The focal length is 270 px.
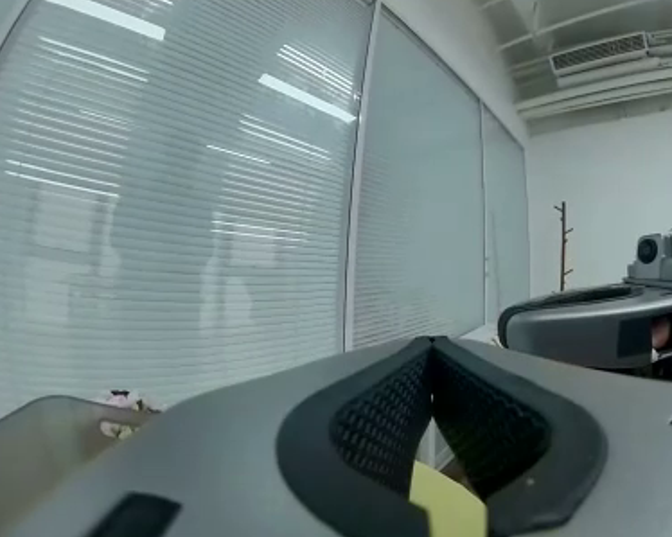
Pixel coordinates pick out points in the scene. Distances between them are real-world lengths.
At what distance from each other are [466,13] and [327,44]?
1.54 meters

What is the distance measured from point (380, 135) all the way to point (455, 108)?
706mm

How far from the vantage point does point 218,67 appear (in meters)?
0.64

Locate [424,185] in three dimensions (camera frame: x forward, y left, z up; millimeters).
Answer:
(1149, -394, 373)

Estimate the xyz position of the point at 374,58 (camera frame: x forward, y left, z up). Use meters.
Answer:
(0.925, -0.108, 0.871)

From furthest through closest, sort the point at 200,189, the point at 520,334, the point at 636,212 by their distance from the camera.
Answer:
the point at 636,212, the point at 200,189, the point at 520,334

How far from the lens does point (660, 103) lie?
993 millimetres

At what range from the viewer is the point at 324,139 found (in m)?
0.85

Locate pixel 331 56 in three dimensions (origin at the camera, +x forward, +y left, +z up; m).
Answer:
(0.821, 0.066, 0.753)

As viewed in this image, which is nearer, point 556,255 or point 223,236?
point 223,236

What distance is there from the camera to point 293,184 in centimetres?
81.8

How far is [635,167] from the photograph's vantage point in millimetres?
1303

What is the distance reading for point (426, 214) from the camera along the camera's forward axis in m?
1.17

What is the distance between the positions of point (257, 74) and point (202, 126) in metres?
0.23

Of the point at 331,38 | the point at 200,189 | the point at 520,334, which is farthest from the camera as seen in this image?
the point at 331,38

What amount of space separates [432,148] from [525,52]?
2028mm

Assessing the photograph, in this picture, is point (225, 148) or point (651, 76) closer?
point (225, 148)

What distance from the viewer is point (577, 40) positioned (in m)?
1.25

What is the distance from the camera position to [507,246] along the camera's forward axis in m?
1.73

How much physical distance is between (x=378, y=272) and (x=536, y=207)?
6.537 ft

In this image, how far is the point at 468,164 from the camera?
4.482 ft

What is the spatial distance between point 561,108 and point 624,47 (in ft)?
2.69
